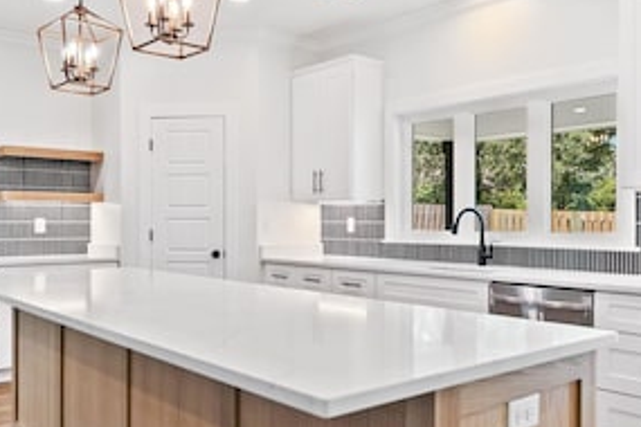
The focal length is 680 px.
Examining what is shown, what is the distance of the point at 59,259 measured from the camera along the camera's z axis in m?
5.48

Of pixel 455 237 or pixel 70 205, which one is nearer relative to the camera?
pixel 455 237

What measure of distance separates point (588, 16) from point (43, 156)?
4.15 metres

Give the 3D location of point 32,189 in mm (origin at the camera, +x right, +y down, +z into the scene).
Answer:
(-2344, -192, 5681)

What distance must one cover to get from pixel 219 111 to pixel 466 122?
199 centimetres

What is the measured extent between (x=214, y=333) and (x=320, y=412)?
70cm

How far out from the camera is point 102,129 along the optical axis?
230 inches

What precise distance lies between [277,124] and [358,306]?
132 inches

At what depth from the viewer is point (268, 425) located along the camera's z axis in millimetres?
1761

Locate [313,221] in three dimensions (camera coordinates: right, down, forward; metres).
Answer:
(-0.05, 0.07, 5.69)

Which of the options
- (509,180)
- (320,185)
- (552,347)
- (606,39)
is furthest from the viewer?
(320,185)

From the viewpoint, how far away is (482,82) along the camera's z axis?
4.36m

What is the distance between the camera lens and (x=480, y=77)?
14.4 ft

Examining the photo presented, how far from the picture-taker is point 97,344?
2600 millimetres

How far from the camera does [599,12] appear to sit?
12.2 feet

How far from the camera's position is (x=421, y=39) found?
189 inches

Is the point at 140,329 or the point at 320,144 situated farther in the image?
the point at 320,144

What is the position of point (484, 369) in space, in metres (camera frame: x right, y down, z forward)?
(0.33, 0.31, 1.35)

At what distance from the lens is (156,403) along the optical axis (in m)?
2.22

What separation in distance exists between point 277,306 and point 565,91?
8.20 ft

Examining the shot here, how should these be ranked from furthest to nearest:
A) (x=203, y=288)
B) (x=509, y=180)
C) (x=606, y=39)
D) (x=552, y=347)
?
(x=509, y=180) → (x=606, y=39) → (x=203, y=288) → (x=552, y=347)

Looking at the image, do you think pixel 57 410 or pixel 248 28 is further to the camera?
pixel 248 28

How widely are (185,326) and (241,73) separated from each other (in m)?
3.83
